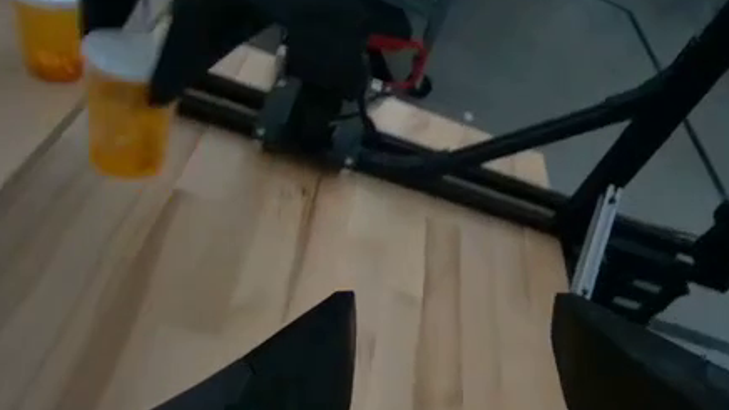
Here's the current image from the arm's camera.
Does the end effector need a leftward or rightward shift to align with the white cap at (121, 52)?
Left.
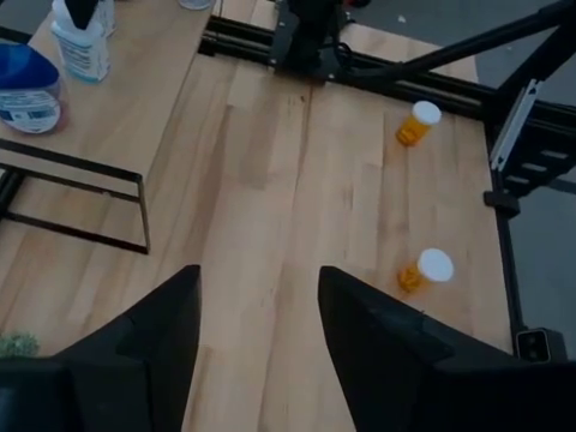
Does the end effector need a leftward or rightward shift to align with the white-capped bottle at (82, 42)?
Left.
